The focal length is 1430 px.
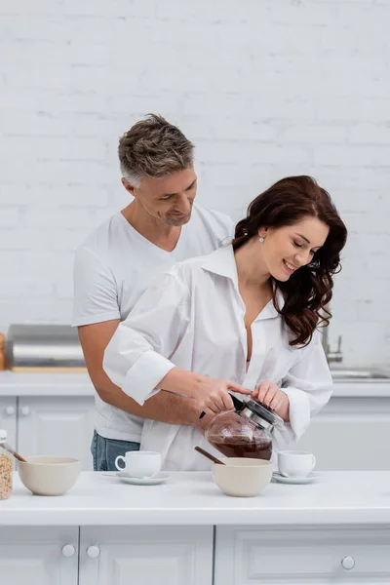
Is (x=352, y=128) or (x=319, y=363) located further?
(x=352, y=128)

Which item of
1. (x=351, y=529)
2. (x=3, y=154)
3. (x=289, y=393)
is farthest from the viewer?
(x=3, y=154)

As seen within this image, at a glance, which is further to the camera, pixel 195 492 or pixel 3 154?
pixel 3 154

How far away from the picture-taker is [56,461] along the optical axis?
128 inches

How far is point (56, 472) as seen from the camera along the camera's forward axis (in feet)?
10.1

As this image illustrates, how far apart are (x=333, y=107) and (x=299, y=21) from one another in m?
0.45

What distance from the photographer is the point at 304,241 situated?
146 inches

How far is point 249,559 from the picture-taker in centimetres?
312

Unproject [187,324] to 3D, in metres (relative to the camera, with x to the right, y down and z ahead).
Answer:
(-0.02, 0.08, 3.77)

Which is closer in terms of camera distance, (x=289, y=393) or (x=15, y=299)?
(x=289, y=393)

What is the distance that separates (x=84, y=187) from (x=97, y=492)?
12.0 feet

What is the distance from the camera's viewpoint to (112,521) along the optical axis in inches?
114

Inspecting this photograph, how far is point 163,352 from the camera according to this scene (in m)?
3.77

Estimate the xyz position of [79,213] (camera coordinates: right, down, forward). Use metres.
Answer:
(-0.54, -0.37, 6.71)

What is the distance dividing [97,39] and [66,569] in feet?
13.4

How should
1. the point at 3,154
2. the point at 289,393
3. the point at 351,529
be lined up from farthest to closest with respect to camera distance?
the point at 3,154 → the point at 289,393 → the point at 351,529

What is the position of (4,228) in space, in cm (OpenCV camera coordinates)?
(-88, -30, 663)

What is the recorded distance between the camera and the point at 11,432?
18.2ft

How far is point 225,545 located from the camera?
3.09 m

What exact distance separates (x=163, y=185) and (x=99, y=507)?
4.24ft

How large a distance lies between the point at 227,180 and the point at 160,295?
3.22 metres

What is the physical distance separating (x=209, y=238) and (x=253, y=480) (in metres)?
1.40

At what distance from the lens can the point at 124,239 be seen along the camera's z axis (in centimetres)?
422
